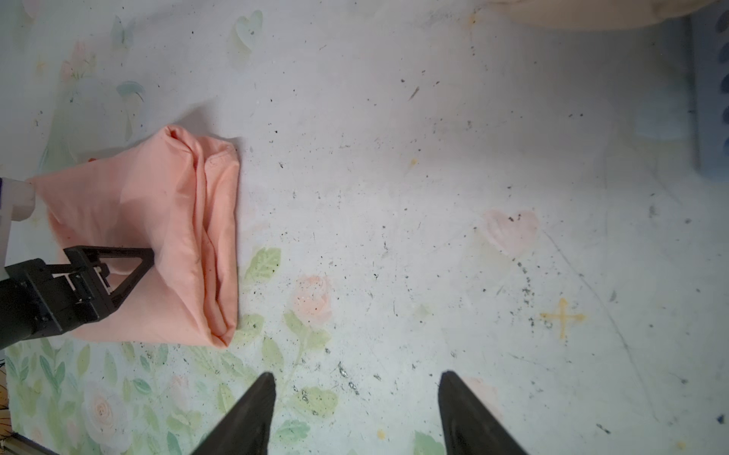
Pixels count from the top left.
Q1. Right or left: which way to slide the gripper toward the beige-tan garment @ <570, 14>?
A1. right

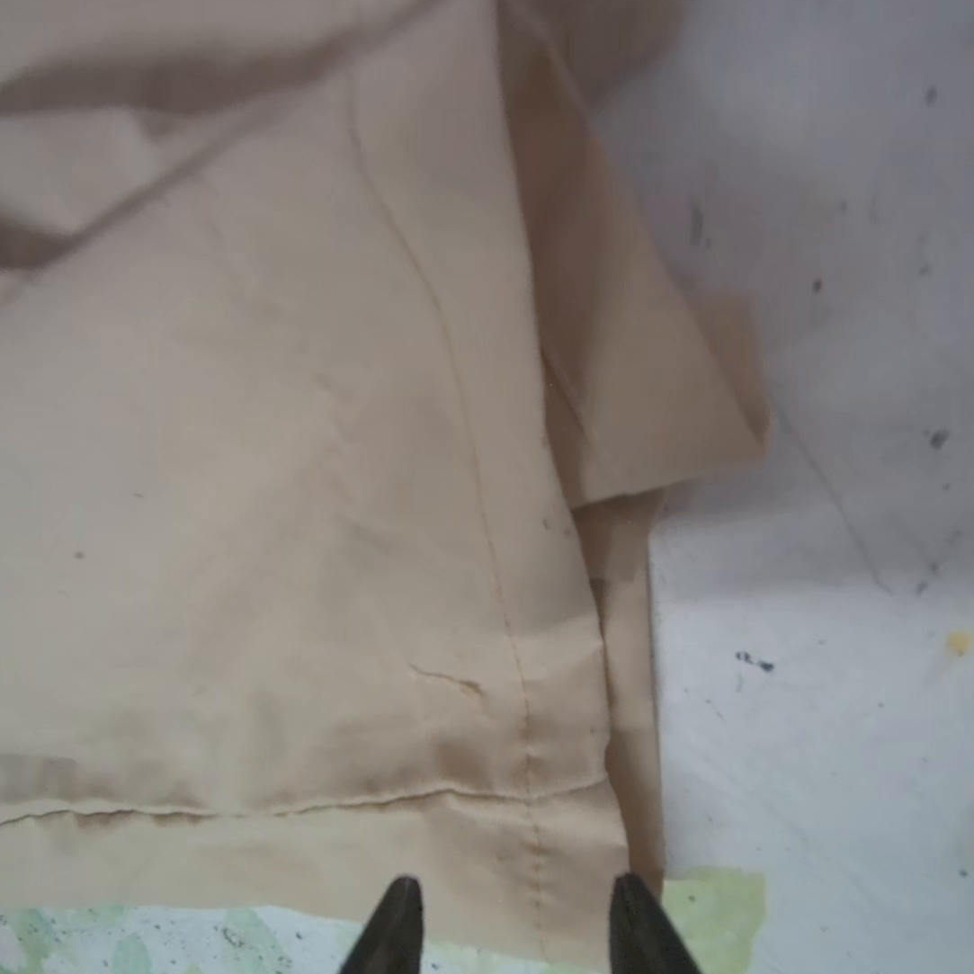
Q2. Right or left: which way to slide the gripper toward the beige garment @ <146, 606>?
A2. left

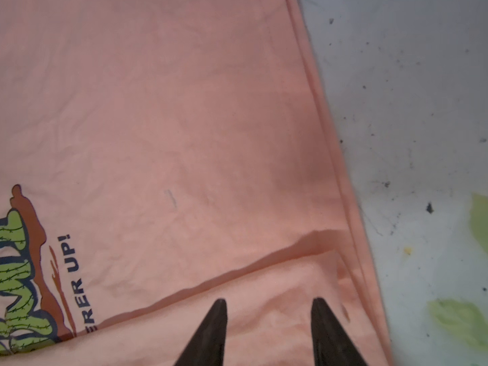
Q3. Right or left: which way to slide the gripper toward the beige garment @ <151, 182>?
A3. left

